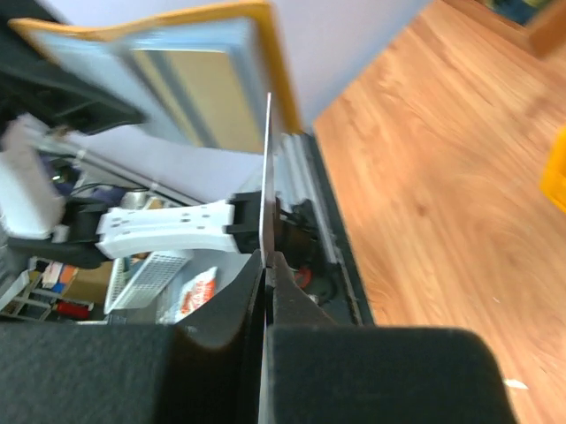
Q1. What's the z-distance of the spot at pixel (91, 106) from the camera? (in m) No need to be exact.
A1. Approx. 0.26 meters

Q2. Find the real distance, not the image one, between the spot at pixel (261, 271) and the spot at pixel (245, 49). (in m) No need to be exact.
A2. Approx. 0.10 meters

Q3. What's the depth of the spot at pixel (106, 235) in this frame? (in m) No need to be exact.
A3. Approx. 0.53 meters

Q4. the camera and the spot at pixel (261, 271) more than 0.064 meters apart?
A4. Yes

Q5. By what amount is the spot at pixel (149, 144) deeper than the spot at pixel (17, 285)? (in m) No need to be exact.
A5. Approx. 0.16 meters

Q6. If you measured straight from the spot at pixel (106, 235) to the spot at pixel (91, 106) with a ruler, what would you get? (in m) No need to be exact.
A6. Approx. 0.32 meters

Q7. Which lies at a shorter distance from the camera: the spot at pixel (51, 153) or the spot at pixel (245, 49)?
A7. The spot at pixel (245, 49)

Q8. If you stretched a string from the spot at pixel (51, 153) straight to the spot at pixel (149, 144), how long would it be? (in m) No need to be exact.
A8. Approx. 0.18 meters

